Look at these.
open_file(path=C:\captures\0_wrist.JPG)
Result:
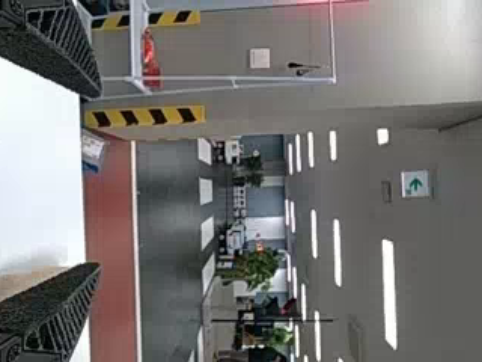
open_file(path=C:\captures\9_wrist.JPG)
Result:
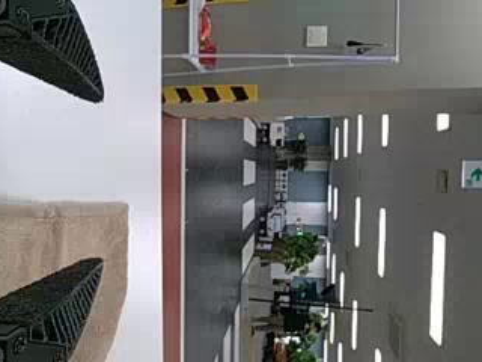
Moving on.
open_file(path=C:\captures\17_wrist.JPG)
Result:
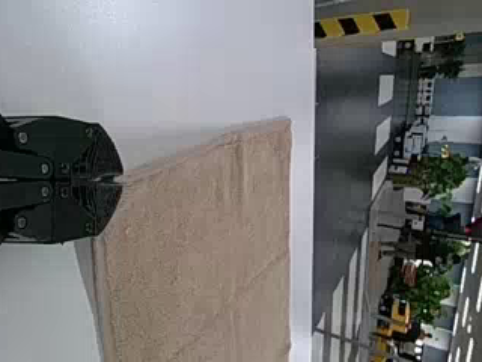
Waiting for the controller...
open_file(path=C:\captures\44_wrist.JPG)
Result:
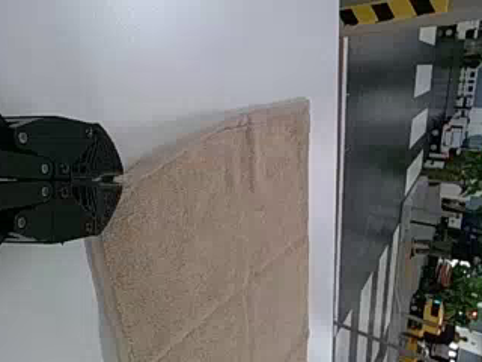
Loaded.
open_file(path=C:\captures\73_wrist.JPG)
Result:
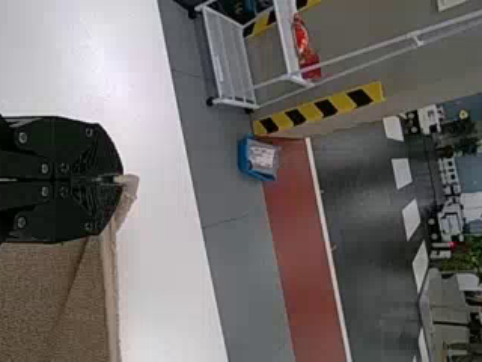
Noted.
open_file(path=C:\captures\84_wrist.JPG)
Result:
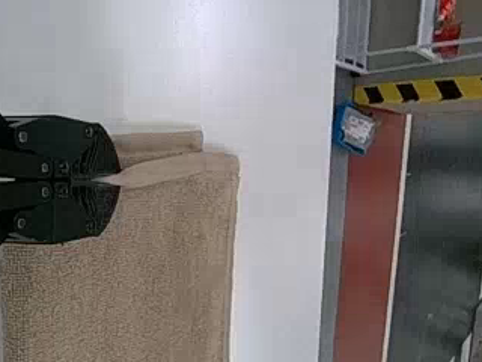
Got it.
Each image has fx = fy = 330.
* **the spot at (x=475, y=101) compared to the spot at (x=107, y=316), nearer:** the spot at (x=107, y=316)
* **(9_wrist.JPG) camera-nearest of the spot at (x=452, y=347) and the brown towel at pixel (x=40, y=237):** the brown towel at pixel (x=40, y=237)
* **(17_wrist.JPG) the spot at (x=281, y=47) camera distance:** 0.43 metres
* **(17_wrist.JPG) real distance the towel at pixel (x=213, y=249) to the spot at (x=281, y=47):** 0.28 metres
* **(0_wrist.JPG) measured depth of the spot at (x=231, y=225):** 9.38 metres
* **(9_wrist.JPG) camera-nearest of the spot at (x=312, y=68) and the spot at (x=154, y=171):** the spot at (x=154, y=171)
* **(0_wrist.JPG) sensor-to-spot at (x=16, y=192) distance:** 0.39 metres
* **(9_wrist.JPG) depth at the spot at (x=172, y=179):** 2.87 metres
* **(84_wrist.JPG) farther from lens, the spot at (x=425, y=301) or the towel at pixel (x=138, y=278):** the spot at (x=425, y=301)
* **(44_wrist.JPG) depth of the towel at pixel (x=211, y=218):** 0.32 metres
